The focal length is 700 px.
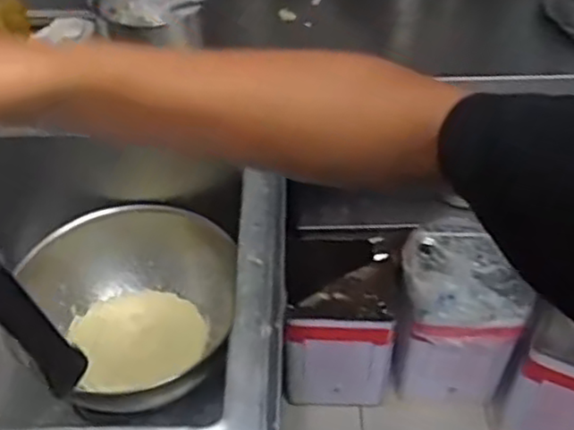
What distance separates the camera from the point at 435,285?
146.3 cm

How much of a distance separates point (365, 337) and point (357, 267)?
176mm

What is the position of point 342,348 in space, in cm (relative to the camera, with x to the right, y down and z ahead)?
(12.3, 29.6, 154.4)

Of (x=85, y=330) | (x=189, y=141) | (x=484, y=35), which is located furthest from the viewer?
(x=484, y=35)

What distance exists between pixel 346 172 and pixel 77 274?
908 millimetres

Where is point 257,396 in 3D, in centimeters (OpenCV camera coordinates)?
(-3.4, 21.0, 80.4)

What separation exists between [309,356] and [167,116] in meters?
1.273

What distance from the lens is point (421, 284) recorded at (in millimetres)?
1466

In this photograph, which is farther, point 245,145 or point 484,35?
point 484,35

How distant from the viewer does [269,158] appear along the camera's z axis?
1.257 feet

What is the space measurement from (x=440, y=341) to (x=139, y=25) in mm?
878

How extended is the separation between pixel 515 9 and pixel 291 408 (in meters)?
0.983

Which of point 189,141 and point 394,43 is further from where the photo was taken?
point 394,43

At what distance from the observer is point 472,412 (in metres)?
1.625

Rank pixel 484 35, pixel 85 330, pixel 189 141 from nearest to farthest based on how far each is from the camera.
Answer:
pixel 189 141 < pixel 85 330 < pixel 484 35

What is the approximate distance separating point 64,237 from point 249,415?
544 mm

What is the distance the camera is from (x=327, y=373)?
1587 mm

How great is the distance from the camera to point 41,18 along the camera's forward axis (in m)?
1.243

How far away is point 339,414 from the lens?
5.404 ft

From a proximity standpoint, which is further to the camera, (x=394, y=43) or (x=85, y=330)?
(x=394, y=43)

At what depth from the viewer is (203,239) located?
1.222 m

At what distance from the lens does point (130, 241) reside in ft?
3.973

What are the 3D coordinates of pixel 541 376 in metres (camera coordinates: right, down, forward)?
(0.498, 0.318, 1.370)
